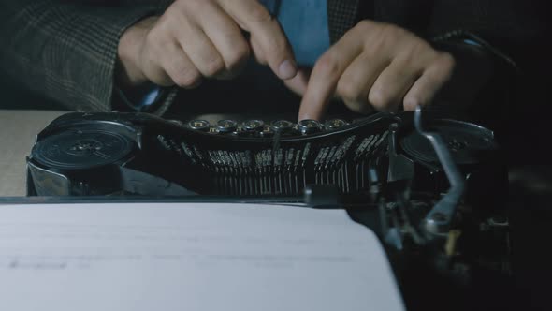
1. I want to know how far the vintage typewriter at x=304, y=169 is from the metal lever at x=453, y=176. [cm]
The actual distance between the vintage typewriter at x=304, y=169 and the metal lever at x=453, y=176 is close to 12.4 cm.
